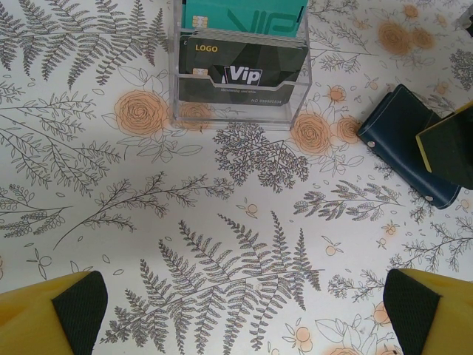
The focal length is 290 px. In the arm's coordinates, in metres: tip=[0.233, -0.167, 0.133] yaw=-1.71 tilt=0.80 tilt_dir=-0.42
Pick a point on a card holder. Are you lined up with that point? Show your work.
Card holder: at (389, 129)
Where the gripper would land, going straight down: (198, 276)
Gap right in the image ≈ 0.167 m
Gap up in the image ≈ 0.122 m
Image right, in the arm's axes = (cos(yaw), sin(yaw)) = (cos(-1.71), sin(-1.71)) = (-0.139, -0.990)
Image up, in the arm's axes = (-sin(yaw), cos(yaw)) = (0.990, -0.139)
Move = gap right × image right + gap up × image up = 0.167 × (-0.139, -0.990) + 0.122 × (0.990, -0.139) = (0.098, -0.182) m
Target = tip + move = (0.233, -0.167) + (0.098, -0.182) = (0.331, -0.349) m
Length of the move = √(0.098² + (-0.182)²) = 0.207 m
Lined up (within 0.02 m)? 0.207 ≥ 0.02, so no
